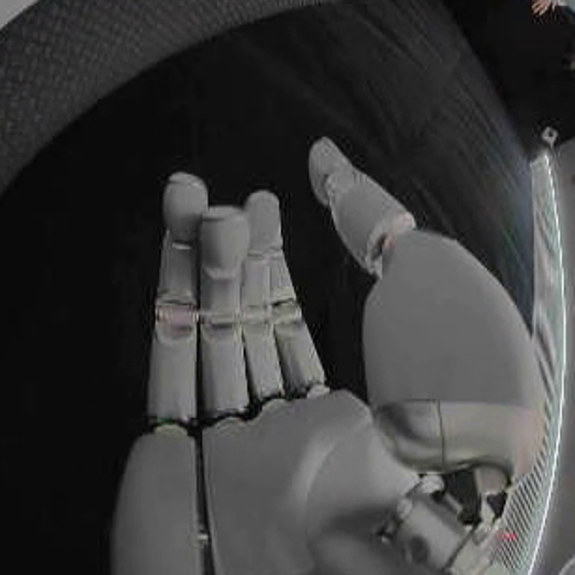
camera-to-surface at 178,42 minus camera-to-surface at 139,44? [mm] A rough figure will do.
38 millimeters.

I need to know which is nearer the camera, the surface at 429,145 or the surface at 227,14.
The surface at 227,14.

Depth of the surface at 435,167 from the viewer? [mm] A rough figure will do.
1069 millimeters.

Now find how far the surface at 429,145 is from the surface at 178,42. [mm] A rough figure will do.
1264 millimeters.

